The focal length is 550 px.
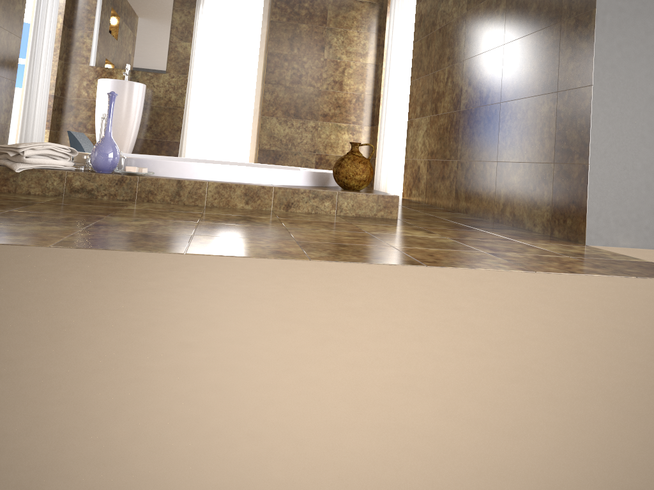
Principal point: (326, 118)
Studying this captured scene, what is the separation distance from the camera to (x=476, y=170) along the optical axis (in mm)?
3571

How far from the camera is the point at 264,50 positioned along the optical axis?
6.21 metres

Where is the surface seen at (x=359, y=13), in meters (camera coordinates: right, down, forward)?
(0.37, -1.20, 6.30)

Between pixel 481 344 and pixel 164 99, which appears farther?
pixel 164 99

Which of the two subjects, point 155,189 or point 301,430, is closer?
point 301,430

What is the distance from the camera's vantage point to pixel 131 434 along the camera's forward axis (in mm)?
518

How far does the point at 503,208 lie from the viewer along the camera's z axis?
10.4 feet

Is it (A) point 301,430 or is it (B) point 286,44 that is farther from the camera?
(B) point 286,44

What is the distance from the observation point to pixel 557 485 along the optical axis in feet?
1.61

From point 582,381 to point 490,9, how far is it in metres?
3.11

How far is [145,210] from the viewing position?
92.0 inches

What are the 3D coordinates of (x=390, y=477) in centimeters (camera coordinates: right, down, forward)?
(6, 31, 48)

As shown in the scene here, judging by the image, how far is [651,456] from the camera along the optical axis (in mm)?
559

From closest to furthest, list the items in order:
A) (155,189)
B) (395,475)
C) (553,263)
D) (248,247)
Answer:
(395,475) < (248,247) < (553,263) < (155,189)

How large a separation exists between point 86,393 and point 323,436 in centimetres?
26

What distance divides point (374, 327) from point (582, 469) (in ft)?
1.43

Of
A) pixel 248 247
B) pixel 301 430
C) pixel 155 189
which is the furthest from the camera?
pixel 155 189

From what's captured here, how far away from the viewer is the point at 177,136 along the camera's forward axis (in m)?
5.86

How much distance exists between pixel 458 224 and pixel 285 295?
6.54ft

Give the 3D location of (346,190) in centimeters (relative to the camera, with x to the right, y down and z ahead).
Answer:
(11, 40, 303)

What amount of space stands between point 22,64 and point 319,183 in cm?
375

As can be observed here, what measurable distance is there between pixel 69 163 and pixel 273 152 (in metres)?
3.35

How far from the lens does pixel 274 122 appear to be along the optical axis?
6.05 meters
